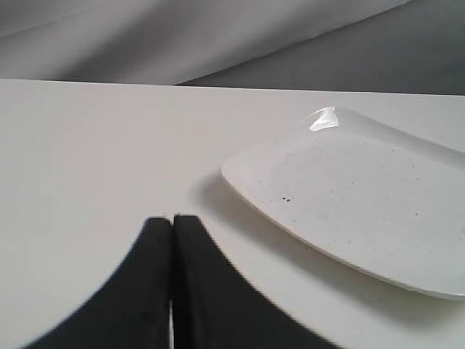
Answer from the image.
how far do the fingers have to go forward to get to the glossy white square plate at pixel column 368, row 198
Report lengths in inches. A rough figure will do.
11 in
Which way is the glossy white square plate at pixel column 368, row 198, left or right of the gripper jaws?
right
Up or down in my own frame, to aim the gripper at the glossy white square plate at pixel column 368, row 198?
down
